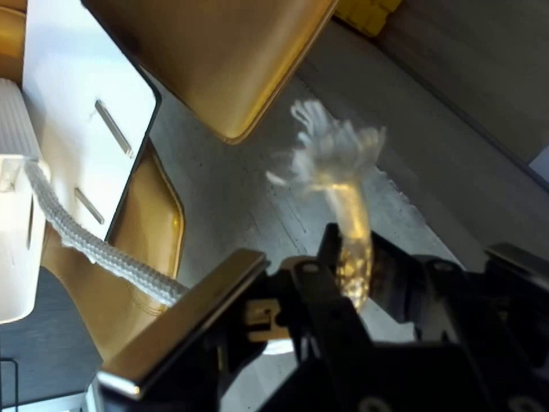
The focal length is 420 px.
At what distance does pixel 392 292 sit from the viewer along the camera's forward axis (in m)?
0.142

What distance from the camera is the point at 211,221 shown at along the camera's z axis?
2.382ft

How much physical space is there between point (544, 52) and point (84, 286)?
3.633 ft

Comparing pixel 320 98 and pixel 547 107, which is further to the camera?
pixel 547 107

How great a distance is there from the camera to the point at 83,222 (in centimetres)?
51.8

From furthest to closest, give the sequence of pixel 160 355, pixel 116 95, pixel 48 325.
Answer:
pixel 48 325
pixel 116 95
pixel 160 355

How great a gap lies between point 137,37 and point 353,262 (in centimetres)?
38.0

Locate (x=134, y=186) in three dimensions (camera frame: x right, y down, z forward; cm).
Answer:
(-14.2, -2.0, 42.6)

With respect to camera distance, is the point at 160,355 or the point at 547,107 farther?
the point at 547,107

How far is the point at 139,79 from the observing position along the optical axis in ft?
1.142

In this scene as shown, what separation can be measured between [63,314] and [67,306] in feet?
0.225

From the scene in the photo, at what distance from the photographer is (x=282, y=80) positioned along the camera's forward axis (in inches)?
12.96

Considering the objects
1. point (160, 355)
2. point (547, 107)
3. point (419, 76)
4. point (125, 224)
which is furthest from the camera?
point (419, 76)

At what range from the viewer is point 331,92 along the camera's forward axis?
2.001ft

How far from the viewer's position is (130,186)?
0.430 metres

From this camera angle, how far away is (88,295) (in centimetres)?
59.0

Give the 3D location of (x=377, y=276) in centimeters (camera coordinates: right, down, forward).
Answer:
(3.7, 2.5, 14.9)

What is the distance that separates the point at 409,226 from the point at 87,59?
369 millimetres

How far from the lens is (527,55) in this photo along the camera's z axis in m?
1.028

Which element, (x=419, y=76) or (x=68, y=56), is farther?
(x=419, y=76)

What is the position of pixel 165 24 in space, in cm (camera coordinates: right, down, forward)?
(-10.3, -17.2, 39.9)

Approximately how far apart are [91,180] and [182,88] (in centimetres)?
16.3

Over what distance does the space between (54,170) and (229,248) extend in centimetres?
28.8
